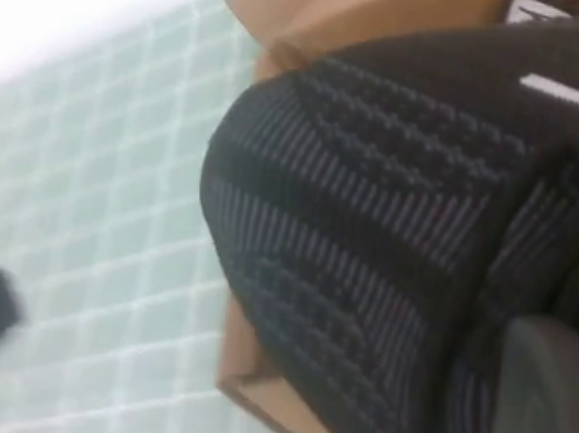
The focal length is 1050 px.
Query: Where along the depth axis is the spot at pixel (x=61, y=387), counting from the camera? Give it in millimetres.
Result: 754 millimetres
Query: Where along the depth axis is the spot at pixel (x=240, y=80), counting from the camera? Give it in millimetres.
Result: 837 millimetres
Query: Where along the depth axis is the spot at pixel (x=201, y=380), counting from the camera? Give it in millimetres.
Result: 680 millimetres
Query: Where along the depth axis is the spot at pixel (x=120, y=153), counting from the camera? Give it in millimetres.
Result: 881 millimetres
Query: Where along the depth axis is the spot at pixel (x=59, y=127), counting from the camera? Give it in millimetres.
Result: 960 millimetres
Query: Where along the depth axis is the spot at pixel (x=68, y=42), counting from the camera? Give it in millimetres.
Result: 910 millimetres
